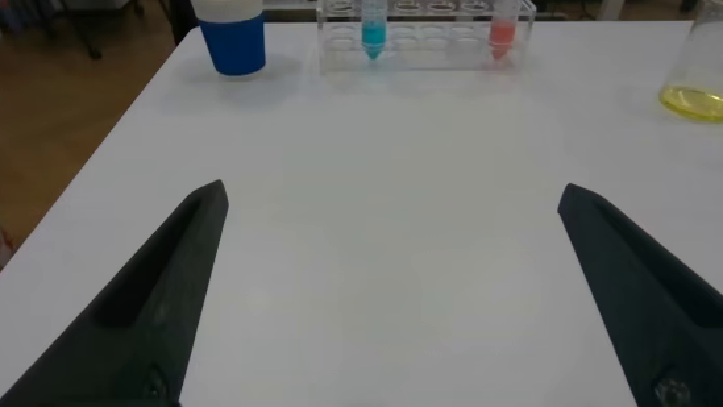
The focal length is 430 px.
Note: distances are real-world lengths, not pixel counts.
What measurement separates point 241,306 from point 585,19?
10.206 ft

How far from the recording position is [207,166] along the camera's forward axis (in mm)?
368

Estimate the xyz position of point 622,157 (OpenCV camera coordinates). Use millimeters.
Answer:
(234, -41, 380)

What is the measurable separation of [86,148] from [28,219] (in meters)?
0.397

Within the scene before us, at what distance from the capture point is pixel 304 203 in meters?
0.333

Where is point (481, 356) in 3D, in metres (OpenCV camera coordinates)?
(0.068, 0.087, 0.240)

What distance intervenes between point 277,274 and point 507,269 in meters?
0.154

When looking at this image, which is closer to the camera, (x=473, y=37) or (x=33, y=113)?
(x=473, y=37)

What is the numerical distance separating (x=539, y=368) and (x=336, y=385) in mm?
113

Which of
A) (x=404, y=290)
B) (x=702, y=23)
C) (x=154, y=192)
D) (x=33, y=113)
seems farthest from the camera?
(x=33, y=113)

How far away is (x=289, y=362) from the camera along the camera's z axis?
0.236 meters

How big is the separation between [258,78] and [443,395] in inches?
15.55

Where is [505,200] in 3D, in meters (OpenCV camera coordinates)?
(0.113, -0.002, 0.336)

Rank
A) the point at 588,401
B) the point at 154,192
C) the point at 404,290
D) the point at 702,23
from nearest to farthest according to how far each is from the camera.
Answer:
the point at 588,401 → the point at 404,290 → the point at 154,192 → the point at 702,23

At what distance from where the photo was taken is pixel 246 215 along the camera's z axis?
1.059 feet

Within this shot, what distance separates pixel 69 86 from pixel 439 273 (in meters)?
2.372

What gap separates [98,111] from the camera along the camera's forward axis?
1.873 m

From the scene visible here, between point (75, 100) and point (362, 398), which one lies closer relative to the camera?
point (362, 398)

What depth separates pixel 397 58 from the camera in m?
0.524

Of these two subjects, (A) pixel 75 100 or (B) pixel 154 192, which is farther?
(A) pixel 75 100

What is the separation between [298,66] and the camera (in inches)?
20.19

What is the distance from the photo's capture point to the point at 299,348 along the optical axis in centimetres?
24.3

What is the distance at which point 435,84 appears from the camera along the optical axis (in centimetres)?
48.1
